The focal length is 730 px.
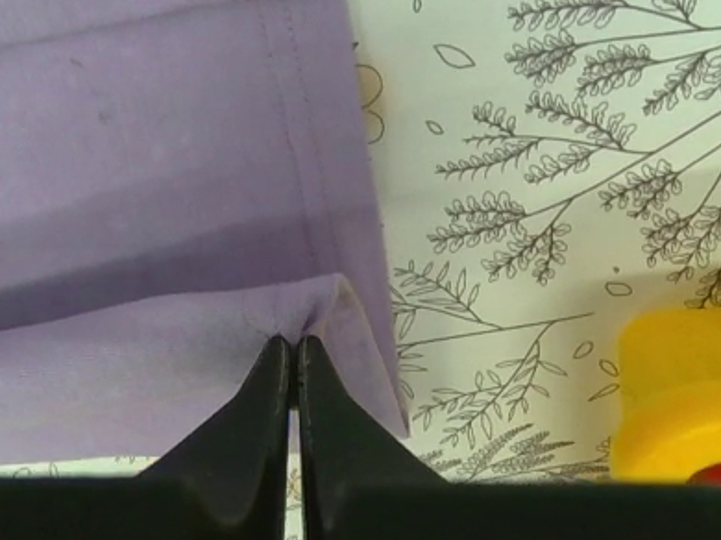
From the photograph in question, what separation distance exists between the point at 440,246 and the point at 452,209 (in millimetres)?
11

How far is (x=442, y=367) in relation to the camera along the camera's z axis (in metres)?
0.212

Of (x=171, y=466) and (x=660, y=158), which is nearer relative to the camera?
(x=171, y=466)

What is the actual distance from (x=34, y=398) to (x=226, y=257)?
0.065 m

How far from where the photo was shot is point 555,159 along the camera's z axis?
0.599ft

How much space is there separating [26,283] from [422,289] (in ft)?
0.375

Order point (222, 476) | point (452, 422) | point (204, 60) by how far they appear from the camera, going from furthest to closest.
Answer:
point (452, 422)
point (204, 60)
point (222, 476)

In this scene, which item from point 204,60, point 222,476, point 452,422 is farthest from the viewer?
point 452,422

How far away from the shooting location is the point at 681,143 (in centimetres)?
17.9

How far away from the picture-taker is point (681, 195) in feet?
0.608

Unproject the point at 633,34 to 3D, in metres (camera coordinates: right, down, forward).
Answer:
(0.061, -0.053, 0.168)

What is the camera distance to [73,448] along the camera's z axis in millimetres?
212

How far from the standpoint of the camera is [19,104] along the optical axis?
0.179m

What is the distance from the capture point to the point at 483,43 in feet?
0.558

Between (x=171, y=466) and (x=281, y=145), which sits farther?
(x=281, y=145)

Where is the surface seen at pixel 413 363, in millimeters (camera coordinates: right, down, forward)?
(15, 27, 212)

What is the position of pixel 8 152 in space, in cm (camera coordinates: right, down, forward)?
(-9.4, -3.1, 18.6)

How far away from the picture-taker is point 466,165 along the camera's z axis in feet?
0.603

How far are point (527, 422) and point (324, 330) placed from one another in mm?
81

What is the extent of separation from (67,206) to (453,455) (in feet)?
0.447

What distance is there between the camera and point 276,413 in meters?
0.102

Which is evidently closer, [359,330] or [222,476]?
[222,476]

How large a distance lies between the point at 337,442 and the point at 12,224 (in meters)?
0.146
